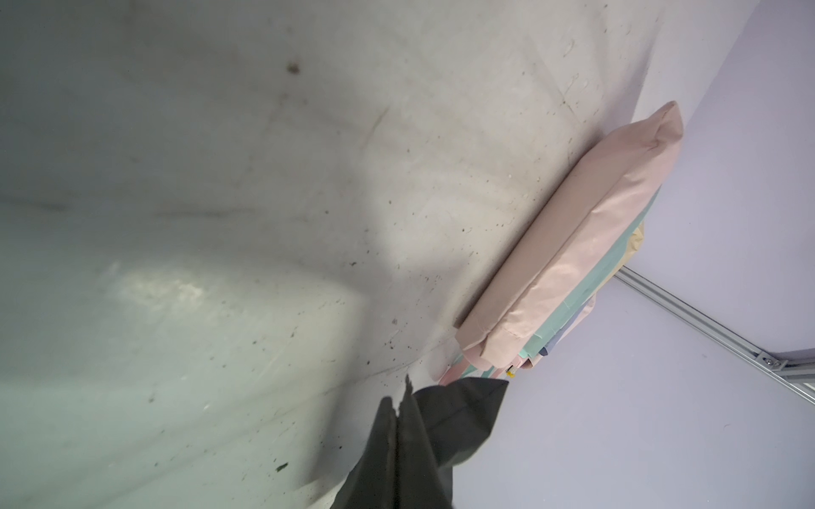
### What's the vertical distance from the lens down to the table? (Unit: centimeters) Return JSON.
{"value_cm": 6.3}

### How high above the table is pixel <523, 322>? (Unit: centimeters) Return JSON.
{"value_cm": 3.5}

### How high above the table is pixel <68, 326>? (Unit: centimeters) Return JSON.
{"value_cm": 0.0}

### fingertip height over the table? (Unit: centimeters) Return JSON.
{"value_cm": 3.9}

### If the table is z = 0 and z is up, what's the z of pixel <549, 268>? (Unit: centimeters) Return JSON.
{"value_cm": 2.9}

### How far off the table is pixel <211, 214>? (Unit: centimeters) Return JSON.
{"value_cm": 0.0}

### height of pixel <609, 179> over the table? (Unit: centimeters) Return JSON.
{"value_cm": 2.5}

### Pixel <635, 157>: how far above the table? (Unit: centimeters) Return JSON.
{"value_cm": 2.9}

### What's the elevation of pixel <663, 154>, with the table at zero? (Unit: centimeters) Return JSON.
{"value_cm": 3.8}

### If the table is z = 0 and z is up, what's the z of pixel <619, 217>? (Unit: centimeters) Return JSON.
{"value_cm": 4.0}

